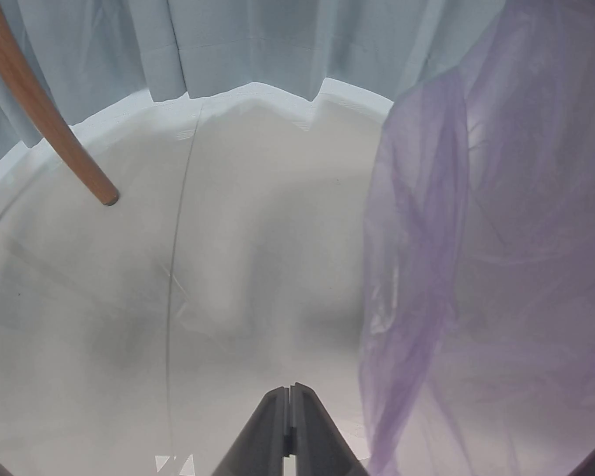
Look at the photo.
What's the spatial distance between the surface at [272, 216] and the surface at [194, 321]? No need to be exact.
14 cm
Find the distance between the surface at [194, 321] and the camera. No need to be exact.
18 cm
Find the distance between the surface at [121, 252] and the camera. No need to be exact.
21 cm
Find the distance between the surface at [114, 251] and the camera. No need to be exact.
21 cm
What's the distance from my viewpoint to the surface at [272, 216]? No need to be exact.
25 cm
